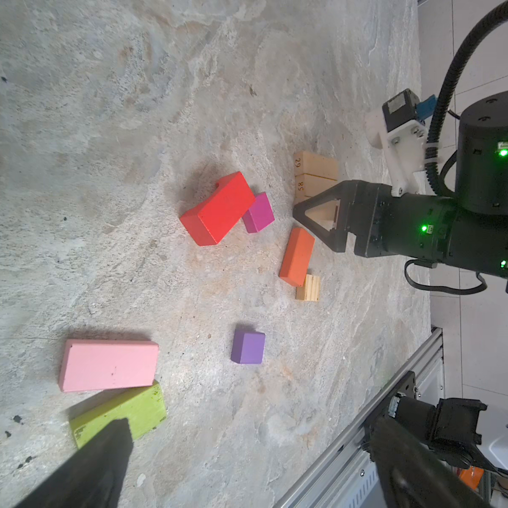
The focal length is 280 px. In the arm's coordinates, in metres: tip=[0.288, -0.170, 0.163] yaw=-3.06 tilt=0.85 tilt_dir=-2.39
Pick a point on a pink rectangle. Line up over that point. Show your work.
Pink rectangle: at (101, 364)
Where the gripper would land: (115, 354)
Gap right in the picture ≈ -0.009 m
Gap up in the picture ≈ -0.005 m
Picture right, in the arm's axes = (cos(yaw), sin(yaw)) = (cos(-3.06), sin(-3.06)) = (-0.997, -0.082)
Picture up, in the arm's axes = (-sin(yaw), cos(yaw)) = (0.082, -0.997)
Move = gap right × picture right + gap up × picture up = -0.009 × (-0.997, -0.082) + (-0.005) × (0.082, -0.997) = (0.009, 0.006) m
Target = tip + move = (0.288, -0.170) + (0.009, 0.006) = (0.297, -0.164) m
Distance to move = √(0.009² + 0.006²) = 0.011 m
Lined up before the move (within 0.02 m)? 0.011 < 0.02, so yes
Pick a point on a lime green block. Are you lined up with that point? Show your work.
Lime green block: at (140, 403)
Where the gripper would land: (115, 354)
Gap right in the picture ≈ 0.018 m
Gap up in the picture ≈ -0.038 m
Picture right, in the arm's axes = (cos(yaw), sin(yaw)) = (cos(-3.06), sin(-3.06)) = (-0.997, -0.082)
Picture up, in the arm's axes = (-sin(yaw), cos(yaw)) = (0.082, -0.997)
Move = gap right × picture right + gap up × picture up = 0.018 × (-0.997, -0.082) + (-0.038) × (0.082, -0.997) = (-0.021, 0.036) m
Target = tip + move = (0.288, -0.170) + (-0.021, 0.036) = (0.267, -0.134) m
Distance to move = √((-0.021)² + 0.036²) = 0.042 m
Lined up (within 0.02 m)? 0.042 ≥ 0.02, so no
